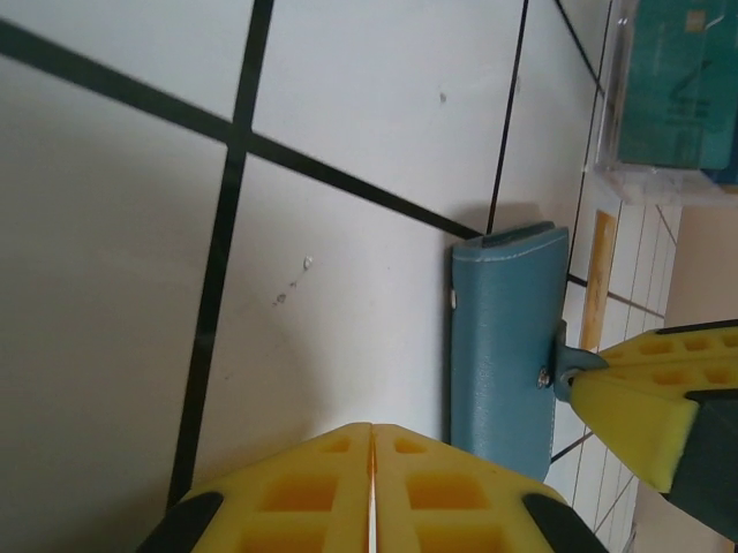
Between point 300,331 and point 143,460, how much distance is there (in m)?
0.035

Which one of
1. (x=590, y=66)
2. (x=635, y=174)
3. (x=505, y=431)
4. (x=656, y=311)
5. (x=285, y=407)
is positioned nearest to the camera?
(x=285, y=407)

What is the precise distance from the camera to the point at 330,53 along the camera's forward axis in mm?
88

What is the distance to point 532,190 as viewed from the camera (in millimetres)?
178

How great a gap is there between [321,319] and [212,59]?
0.051 metres

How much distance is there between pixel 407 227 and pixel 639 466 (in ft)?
0.347

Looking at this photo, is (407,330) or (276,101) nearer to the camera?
(276,101)

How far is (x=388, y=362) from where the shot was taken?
0.381ft

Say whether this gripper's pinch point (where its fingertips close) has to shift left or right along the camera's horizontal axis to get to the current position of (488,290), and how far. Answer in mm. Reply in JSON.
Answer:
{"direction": "right", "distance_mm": 32}

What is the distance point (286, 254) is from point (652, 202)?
297 millimetres

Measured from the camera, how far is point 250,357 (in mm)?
82

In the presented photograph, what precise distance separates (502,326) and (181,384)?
3.67 inches

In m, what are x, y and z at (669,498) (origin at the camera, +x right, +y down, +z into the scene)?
(0.092, 0.067, 0.137)

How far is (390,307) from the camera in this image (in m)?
0.114

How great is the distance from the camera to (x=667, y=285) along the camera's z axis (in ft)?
1.932

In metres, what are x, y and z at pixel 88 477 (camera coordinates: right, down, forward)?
(-0.039, 0.028, 0.063)

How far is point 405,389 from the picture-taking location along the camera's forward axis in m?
0.124

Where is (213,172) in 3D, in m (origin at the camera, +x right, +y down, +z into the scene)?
(-0.024, -0.017, 0.072)

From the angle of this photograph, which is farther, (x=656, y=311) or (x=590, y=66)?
(x=656, y=311)

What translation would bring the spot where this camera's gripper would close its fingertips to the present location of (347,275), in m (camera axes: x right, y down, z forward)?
(-0.006, -0.035, 0.006)

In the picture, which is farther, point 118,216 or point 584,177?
point 584,177

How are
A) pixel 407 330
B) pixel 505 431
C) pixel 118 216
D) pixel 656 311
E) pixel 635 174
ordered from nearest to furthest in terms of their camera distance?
pixel 118 216, pixel 407 330, pixel 505 431, pixel 635 174, pixel 656 311

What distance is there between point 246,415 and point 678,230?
0.751m

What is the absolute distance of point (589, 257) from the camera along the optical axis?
261mm

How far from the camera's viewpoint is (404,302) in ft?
0.389

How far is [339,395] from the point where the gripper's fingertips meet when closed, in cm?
1.4

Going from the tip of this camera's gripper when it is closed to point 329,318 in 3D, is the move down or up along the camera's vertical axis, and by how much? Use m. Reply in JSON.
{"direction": "up", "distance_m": 0.026}
